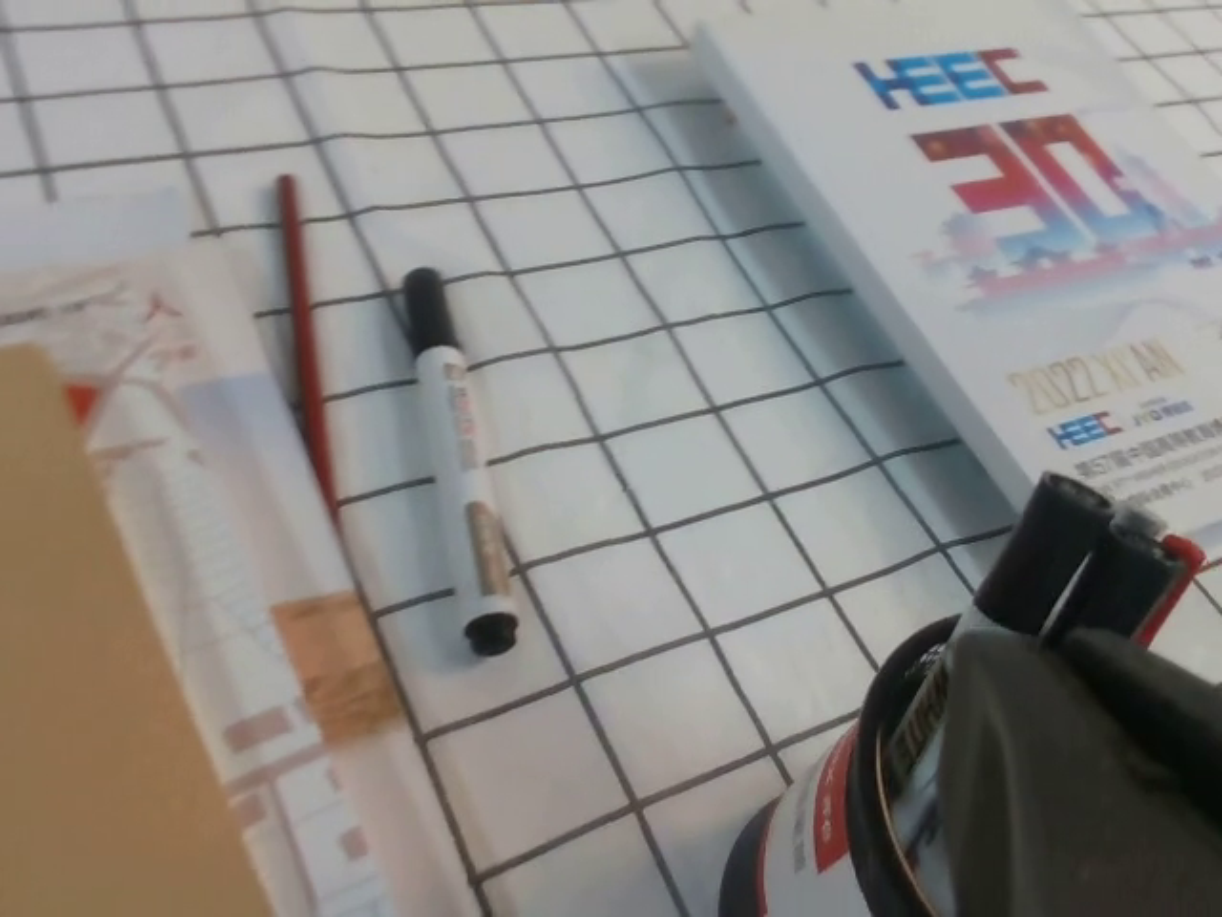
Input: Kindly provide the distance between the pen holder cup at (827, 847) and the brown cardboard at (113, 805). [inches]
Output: 5.9 inches.
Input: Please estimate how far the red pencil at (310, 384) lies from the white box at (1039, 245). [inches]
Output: 11.5 inches.
